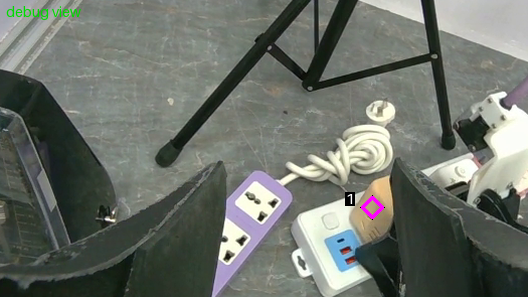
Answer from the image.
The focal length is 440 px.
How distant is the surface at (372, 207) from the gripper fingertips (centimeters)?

26.9 cm

